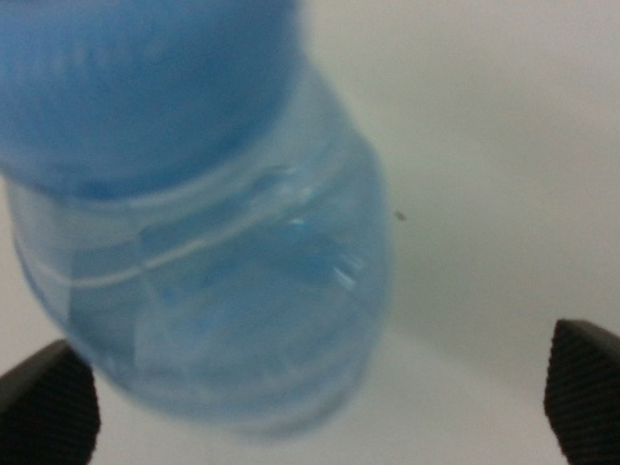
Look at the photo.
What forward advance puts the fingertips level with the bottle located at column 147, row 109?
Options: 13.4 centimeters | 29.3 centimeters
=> 13.4 centimeters
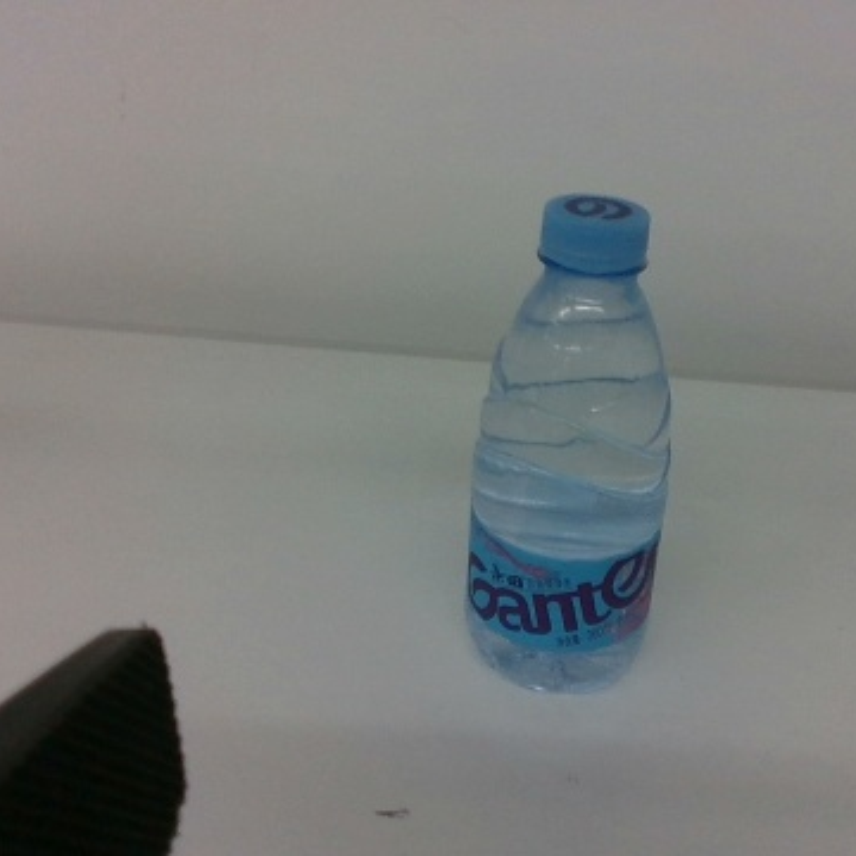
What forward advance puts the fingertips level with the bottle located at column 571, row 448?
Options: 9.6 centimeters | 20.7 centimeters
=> 20.7 centimeters
